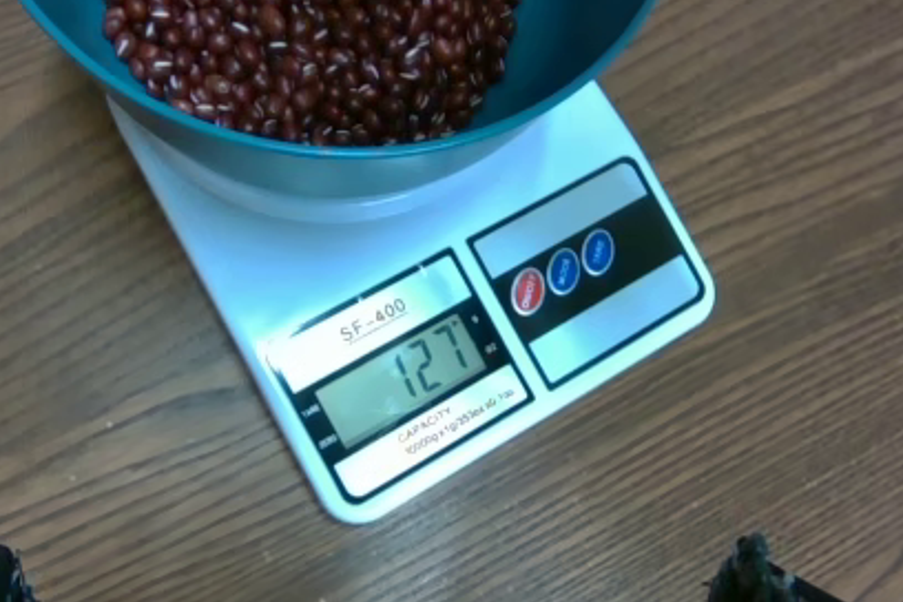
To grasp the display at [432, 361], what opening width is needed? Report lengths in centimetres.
2.0 centimetres

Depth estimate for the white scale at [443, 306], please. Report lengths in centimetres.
22.8 centimetres

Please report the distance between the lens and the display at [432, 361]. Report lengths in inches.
8.9 inches

